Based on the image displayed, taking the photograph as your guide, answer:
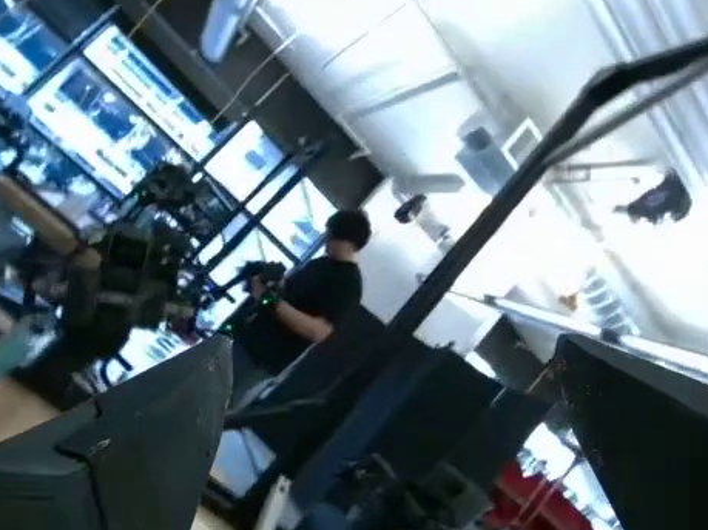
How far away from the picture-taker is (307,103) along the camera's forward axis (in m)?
5.355

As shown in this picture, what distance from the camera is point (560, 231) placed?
13.215 ft

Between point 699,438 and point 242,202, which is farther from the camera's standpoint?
point 242,202

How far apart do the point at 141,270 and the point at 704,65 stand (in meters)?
0.921

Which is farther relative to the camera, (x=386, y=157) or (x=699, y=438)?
(x=386, y=157)

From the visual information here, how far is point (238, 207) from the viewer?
4.846m

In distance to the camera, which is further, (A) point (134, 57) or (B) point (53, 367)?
(A) point (134, 57)

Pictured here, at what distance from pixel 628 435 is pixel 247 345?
2261 mm

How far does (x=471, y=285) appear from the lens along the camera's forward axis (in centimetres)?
523.8

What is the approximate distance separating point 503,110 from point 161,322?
3.588m

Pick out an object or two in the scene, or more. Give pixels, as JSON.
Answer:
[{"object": "person", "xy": [321, 290]}]

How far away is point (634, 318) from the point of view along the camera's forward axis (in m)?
4.066

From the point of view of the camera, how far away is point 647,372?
8.4 cm

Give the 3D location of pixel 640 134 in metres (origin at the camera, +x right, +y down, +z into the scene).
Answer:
(1.725, -0.784, 3.008)

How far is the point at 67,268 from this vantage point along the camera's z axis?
0.552m

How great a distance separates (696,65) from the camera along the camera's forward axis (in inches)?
32.40

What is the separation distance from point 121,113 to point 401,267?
3146 mm

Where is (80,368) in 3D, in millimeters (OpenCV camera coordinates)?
(-382, 146, 687)
